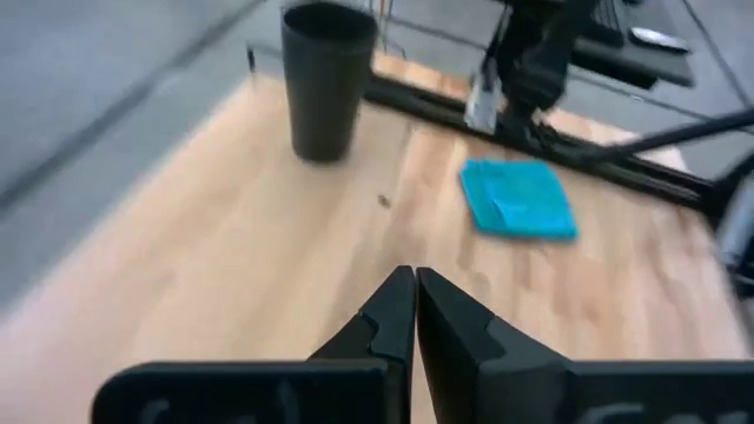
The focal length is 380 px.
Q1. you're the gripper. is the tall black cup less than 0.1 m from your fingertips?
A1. No

